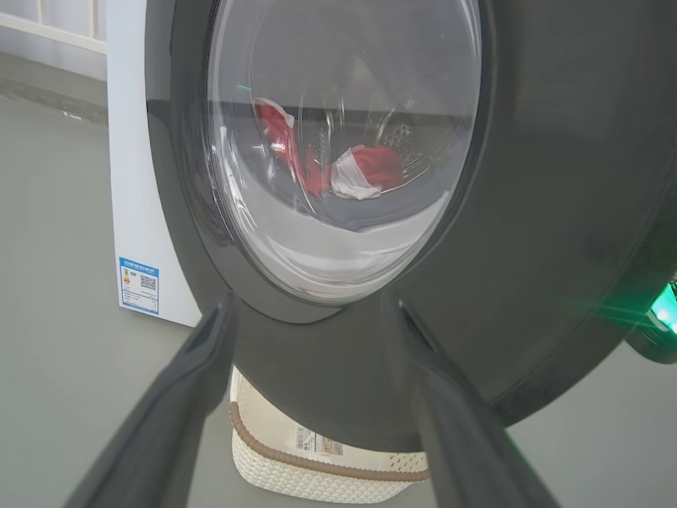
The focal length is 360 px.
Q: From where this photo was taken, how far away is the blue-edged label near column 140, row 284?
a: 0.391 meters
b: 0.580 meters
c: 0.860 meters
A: b: 0.580 meters
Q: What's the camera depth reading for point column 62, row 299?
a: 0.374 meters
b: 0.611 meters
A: b: 0.611 meters
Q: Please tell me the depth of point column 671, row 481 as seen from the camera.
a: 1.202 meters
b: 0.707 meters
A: b: 0.707 meters
